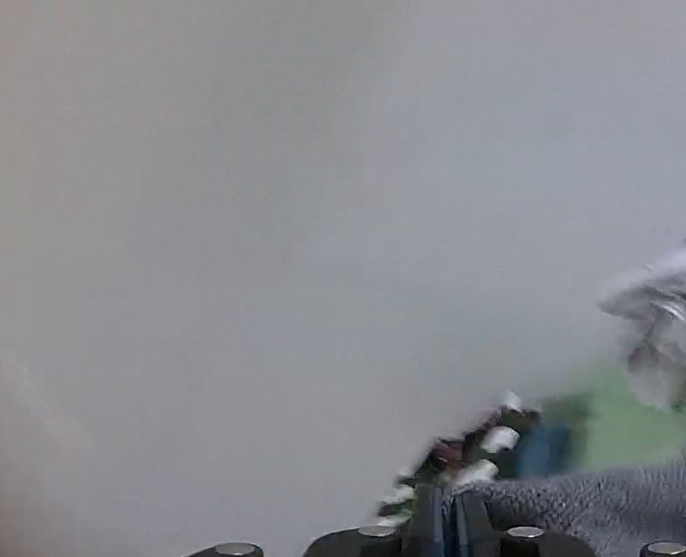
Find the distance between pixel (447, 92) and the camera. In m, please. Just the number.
0.679
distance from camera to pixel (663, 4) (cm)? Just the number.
54.3
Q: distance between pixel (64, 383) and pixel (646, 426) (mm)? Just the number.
1064
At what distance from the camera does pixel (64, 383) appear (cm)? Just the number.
119.8
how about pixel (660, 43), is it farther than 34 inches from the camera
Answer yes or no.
No
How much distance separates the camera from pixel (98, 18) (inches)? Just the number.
32.4
